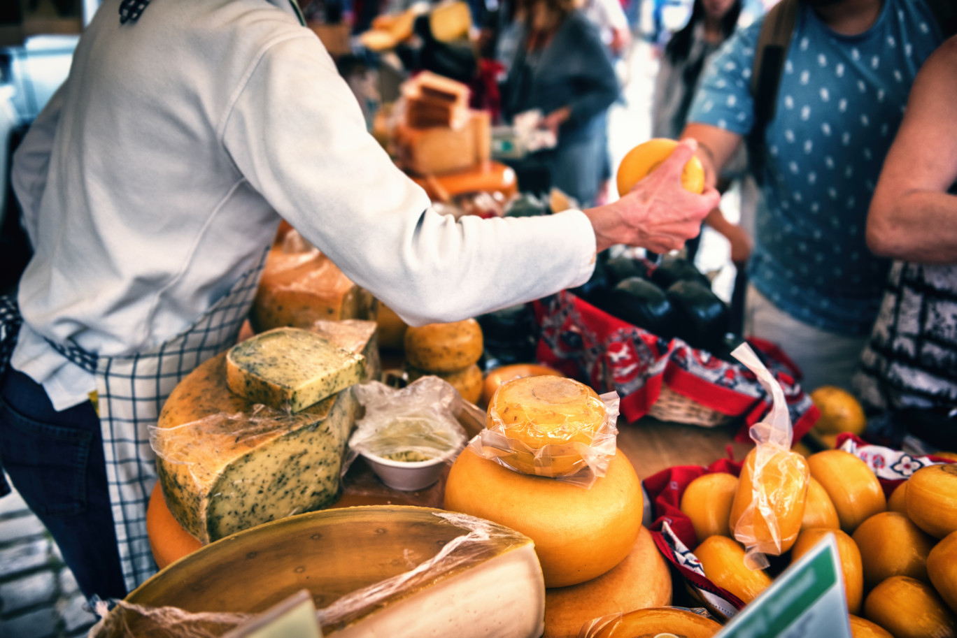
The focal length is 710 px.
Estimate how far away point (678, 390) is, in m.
1.152
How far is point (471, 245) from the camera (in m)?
0.854
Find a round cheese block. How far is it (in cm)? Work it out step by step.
Pixel: (555, 513)
Edge pixels: (446, 482), (636, 536)
Size in pixels = √((636 − 446)² + (536 − 482)²) = 198 px
Real size ≈ 21.4 cm
Depth = focal length × real size / size in pixels = 710 × 21.4 / 198 = 76.7 cm
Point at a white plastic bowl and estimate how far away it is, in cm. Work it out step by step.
Pixel: (406, 472)
Edge pixels: (369, 466), (441, 474)
Size in pixels = √((441 − 369)² + (474 − 466)²) = 72 px
Real size ≈ 9.3 cm
Depth = focal length × real size / size in pixels = 710 × 9.3 / 72 = 91.7 cm
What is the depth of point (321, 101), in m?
0.805
